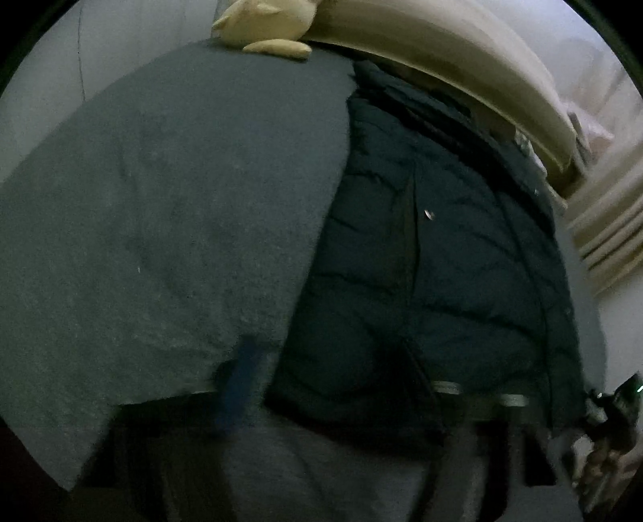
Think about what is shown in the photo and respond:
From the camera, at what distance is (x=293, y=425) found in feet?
0.356

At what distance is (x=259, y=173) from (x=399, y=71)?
612mm

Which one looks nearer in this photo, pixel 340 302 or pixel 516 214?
pixel 340 302

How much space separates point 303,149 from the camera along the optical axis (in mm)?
203

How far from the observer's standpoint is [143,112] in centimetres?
16.7

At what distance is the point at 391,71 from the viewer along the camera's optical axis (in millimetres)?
485

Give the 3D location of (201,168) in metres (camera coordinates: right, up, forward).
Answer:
(-0.094, 0.080, 0.160)

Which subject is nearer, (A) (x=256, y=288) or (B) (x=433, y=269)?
(A) (x=256, y=288)

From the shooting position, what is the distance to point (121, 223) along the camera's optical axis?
0.122 metres

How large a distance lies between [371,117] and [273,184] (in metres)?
0.167

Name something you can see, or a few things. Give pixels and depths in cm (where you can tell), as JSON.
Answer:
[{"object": "beige headboard", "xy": [442, 52]}, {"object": "grey bed cover", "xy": [160, 200], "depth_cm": 13.8}]

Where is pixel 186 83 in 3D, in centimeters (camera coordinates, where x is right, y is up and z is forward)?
(-17.4, 24.0, 20.5)

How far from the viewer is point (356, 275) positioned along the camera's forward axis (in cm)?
15.5

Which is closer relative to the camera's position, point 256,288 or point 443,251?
point 256,288

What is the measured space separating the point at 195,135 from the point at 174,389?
7.87 inches

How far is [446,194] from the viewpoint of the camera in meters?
0.222

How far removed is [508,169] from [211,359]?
1.285ft

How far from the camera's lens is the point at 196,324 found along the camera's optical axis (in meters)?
0.117
